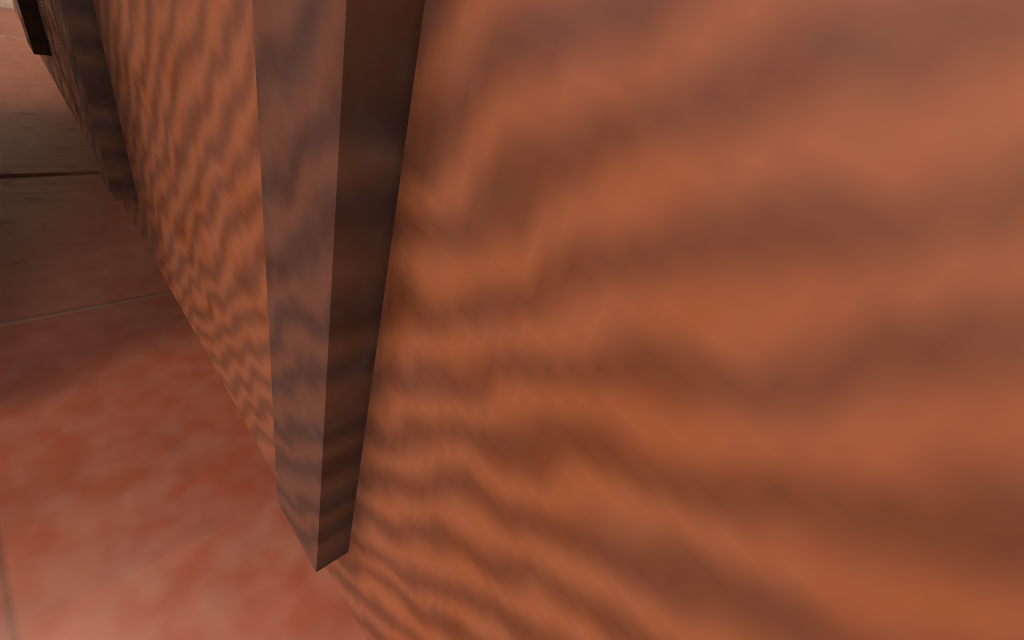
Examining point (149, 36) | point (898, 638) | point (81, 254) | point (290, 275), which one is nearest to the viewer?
point (898, 638)

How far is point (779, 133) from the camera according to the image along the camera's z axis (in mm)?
102

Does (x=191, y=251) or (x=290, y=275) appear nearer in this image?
(x=290, y=275)

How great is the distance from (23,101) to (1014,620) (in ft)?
6.37

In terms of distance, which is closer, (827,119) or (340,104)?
(827,119)

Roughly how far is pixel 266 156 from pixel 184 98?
0.27 meters

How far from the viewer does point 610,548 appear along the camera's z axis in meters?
0.17

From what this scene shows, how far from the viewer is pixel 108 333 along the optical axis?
0.77 meters

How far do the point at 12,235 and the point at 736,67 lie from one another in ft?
4.14

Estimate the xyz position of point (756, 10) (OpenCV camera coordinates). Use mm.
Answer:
(52, -66, 99)

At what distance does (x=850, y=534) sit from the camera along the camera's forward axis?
0.11 m

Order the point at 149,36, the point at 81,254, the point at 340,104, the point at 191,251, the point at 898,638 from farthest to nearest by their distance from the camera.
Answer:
1. the point at 81,254
2. the point at 191,251
3. the point at 149,36
4. the point at 340,104
5. the point at 898,638

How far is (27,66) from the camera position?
4.616 feet

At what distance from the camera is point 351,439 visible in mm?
314

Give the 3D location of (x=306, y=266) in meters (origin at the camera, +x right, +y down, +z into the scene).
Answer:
(-0.105, -0.027, 0.235)

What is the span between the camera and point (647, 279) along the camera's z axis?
0.440 feet

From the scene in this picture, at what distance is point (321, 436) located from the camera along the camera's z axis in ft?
0.96

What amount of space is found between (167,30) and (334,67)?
0.36m

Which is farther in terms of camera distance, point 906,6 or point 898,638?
point 898,638

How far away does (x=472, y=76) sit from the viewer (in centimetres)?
16.1

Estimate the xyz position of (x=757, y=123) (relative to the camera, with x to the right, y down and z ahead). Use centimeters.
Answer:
(5.5, -4.4, 10.4)

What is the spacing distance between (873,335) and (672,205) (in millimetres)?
54

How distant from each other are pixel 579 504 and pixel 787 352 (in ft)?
0.34
